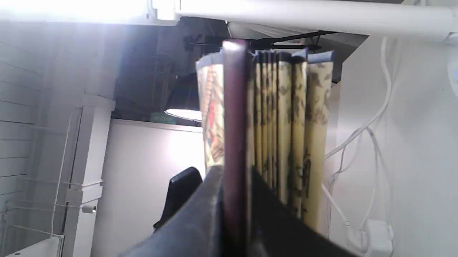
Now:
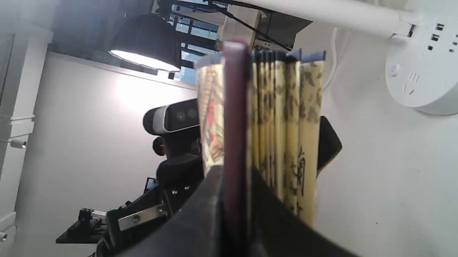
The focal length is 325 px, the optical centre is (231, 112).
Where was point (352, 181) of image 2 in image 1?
[434, 211]
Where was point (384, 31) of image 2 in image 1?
[437, 33]
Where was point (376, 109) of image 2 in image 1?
[447, 124]
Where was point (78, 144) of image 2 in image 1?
[142, 203]
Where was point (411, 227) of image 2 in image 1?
out of view
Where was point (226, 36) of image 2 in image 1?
hidden
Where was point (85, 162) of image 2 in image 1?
[150, 222]
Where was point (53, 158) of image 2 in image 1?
[121, 220]
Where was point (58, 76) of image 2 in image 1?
[121, 140]
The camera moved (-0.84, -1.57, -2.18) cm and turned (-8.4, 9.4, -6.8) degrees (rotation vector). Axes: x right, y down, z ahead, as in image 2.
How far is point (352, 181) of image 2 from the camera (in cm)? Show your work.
In image 1: (434, 211)
Lens distortion: small
Without the rotation = (434, 211) rotated by (8.4, -9.4, 6.8) degrees = (352, 173)
Parallax in y = 173 - 181 = -8 px, too small to triangulate
Depth ≈ 46.1 cm
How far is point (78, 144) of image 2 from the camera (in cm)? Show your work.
In image 1: (142, 203)
Lens distortion: small
Without the rotation = (142, 203) rotated by (8.4, -9.4, 6.8) degrees = (77, 143)
Parallax in x = 77 - 78 = -1 px, too small to triangulate
Depth ≈ 488.1 cm
